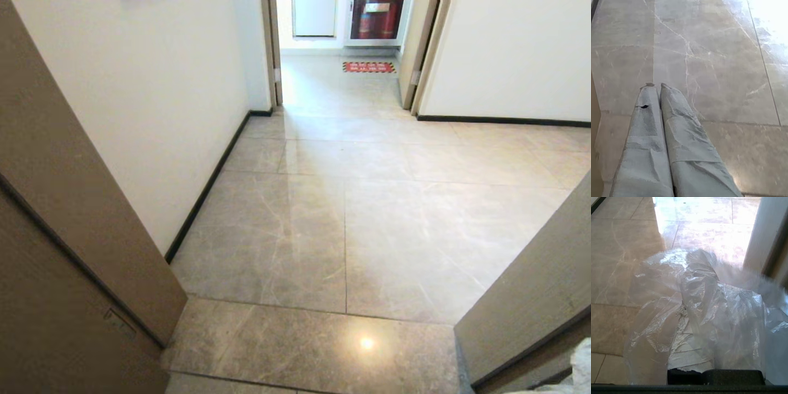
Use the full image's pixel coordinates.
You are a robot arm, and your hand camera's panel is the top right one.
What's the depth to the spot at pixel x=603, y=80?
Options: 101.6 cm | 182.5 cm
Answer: 101.6 cm
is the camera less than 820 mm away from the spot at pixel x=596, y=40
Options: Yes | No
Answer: No
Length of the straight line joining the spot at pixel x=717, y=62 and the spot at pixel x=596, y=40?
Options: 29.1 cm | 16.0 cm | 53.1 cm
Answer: 53.1 cm
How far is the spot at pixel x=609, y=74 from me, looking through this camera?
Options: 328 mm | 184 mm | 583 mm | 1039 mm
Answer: 1039 mm
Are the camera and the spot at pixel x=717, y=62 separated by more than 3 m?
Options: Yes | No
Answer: No
